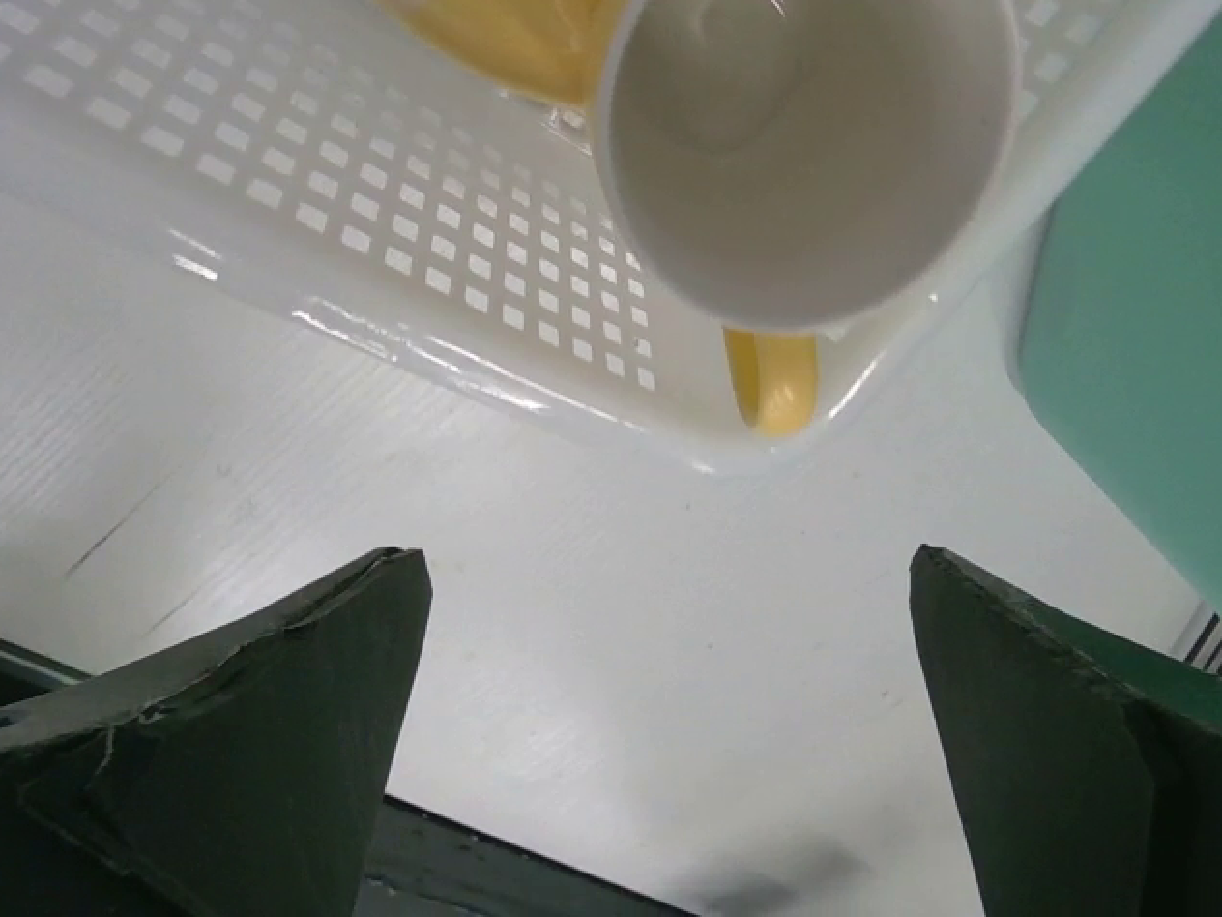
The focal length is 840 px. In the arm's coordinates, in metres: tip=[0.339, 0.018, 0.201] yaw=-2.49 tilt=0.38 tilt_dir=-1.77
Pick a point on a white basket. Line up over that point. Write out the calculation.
White basket: at (327, 202)
Going straight down, the gripper lands at: (565, 322)
Error right in the picture ≈ -0.054 m
Error up in the picture ≈ 0.037 m
Picture right, in the arm's axes = (cos(yaw), sin(yaw)) = (cos(-2.49), sin(-2.49)) = (-0.795, -0.606)
Picture up, in the arm's axes = (-sin(yaw), cos(yaw)) = (0.606, -0.795)
Move = error right * picture right + error up * picture up = -0.054 * (-0.795, -0.606) + 0.037 * (0.606, -0.795) = (0.065, 0.003) m
Target = tip + move = (0.339, 0.018) + (0.065, 0.003) = (0.404, 0.021) m
Length of the move = sqrt(0.065^2 + 0.003^2) = 0.065 m
Already lined up (within 0.02 m)? 0.065 >= 0.02, so no
